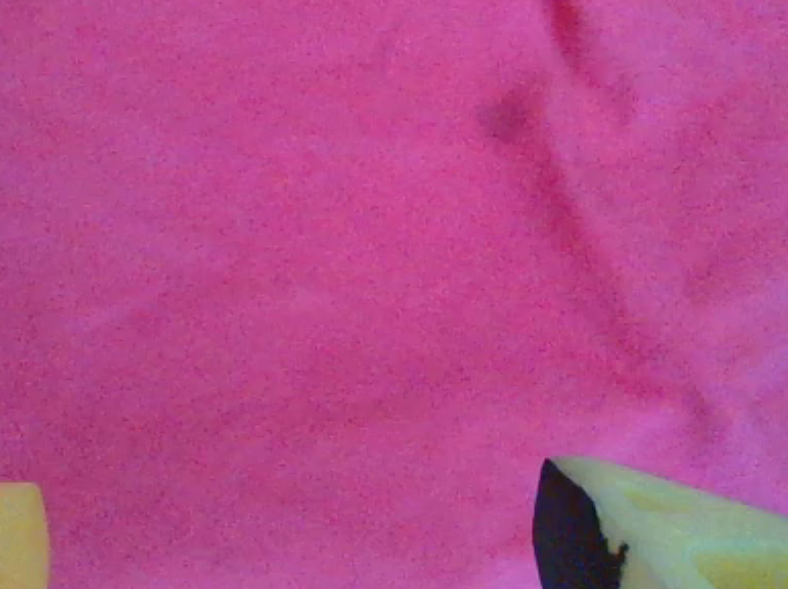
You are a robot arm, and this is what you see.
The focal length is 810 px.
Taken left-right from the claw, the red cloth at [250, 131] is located 0.010 m to the left.
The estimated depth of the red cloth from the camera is 0.198 m.
